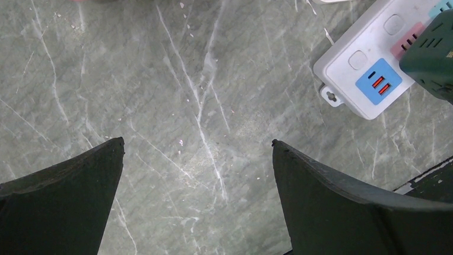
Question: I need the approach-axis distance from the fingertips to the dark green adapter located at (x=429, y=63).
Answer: Around 6.3 cm forward.

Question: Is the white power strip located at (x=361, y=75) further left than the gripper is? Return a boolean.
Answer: false

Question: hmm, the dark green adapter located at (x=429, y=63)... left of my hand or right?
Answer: For the dark green adapter located at (x=429, y=63), it's right.

